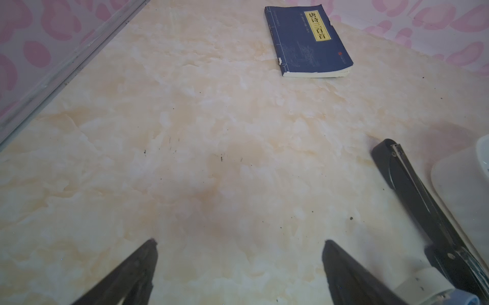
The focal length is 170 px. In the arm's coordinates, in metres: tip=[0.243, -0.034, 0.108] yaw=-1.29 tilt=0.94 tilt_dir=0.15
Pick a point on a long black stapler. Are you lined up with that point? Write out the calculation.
Long black stapler: pixel (412, 195)
Where the gripper would land if lowered straight down: (219, 247)
Gap right in the image ≈ 0.248 m
Gap up in the image ≈ 0.053 m
Image right, in the arm's axes = (cos(yaw), sin(yaw)) = (cos(-1.29), sin(-1.29)) = (0.277, -0.961)
Image up, in the arm's axes = (-sin(yaw), cos(yaw)) = (0.961, 0.277)
Move = gap right × image right + gap up × image up = 0.248 × (0.277, -0.961) + 0.053 × (0.961, 0.277) = (0.120, -0.224) m
Target = tip + move = (0.243, -0.034) + (0.120, -0.224) = (0.363, -0.258) m
Length of the move = √(0.120² + (-0.224)²) = 0.254 m
Lined up (within 0.02 m)? 0.254 ≥ 0.02, so no
